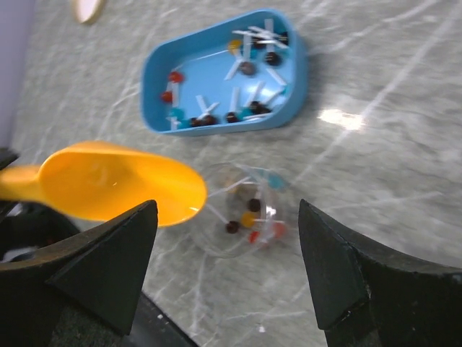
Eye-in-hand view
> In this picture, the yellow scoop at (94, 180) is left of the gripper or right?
Left, I think.
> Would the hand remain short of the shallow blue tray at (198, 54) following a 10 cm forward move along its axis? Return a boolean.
True
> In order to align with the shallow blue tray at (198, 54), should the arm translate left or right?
That's left.
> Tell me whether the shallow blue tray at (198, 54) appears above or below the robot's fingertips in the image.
In the image, the shallow blue tray at (198, 54) is above the robot's fingertips.
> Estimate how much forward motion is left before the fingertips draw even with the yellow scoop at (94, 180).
Looks like 2.2 in.
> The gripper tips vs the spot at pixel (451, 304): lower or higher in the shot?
The gripper tips are higher in the shot.
